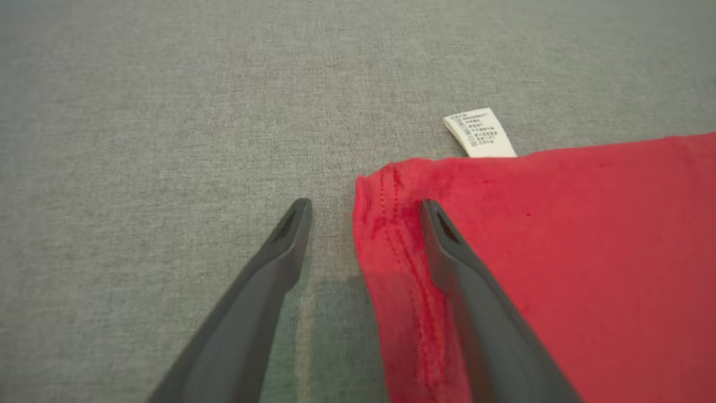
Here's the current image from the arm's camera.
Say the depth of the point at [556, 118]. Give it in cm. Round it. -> about 15 cm
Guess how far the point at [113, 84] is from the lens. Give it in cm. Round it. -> about 14 cm
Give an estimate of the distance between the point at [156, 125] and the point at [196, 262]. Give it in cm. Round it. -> about 7 cm
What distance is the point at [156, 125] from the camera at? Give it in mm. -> about 130 mm
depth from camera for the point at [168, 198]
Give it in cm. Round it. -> about 11 cm
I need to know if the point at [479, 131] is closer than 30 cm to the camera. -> yep
